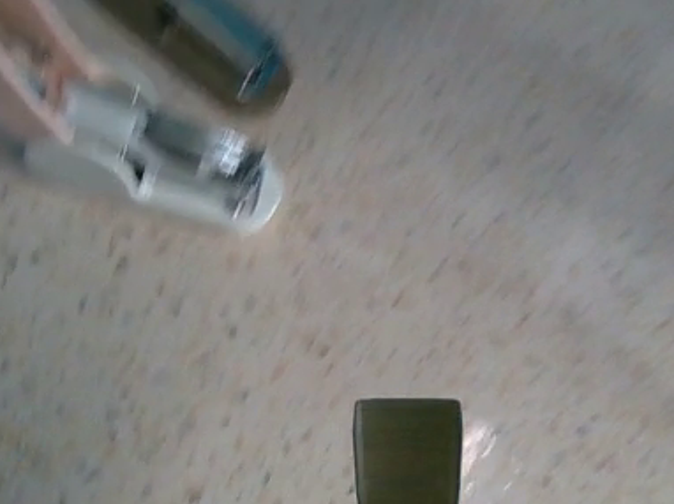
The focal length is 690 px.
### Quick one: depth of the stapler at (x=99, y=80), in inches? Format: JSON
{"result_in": 7.4}

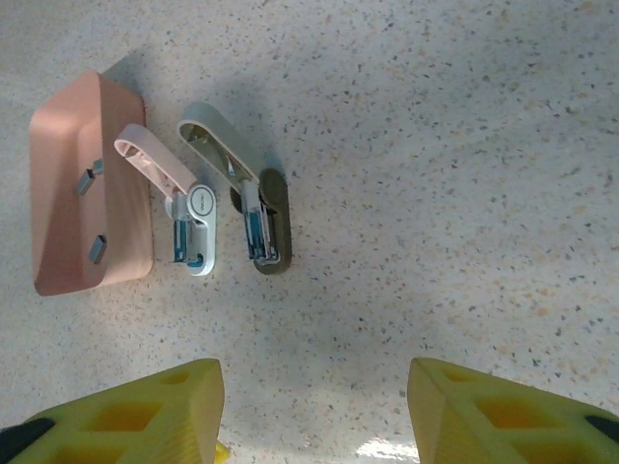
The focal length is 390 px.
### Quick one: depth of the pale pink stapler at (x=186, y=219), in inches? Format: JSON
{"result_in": 10.8}

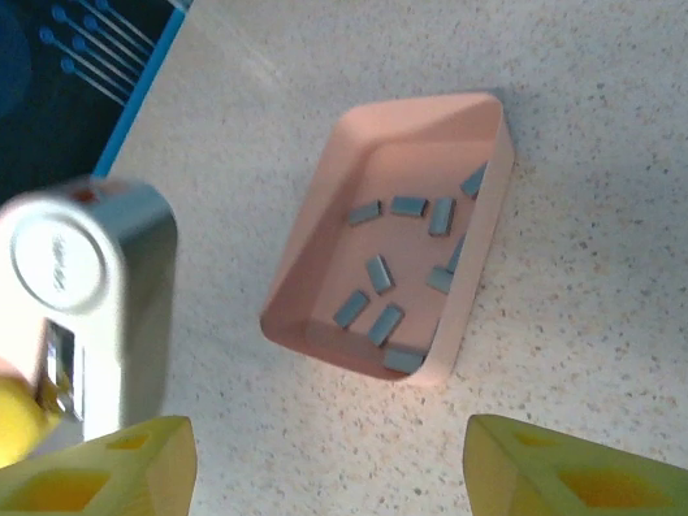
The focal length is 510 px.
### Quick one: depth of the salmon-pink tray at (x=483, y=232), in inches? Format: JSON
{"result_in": 11.6}

